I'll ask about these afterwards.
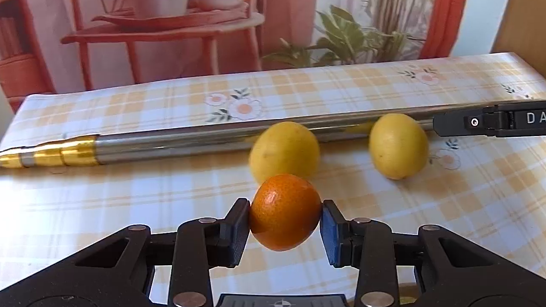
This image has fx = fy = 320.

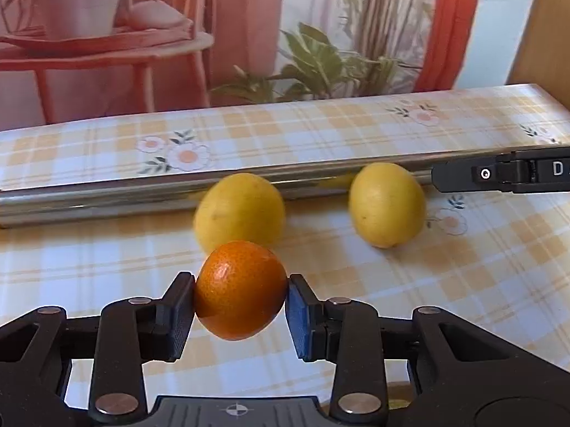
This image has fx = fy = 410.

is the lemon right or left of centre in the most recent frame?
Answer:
right
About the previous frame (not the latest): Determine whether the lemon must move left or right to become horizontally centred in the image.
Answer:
left
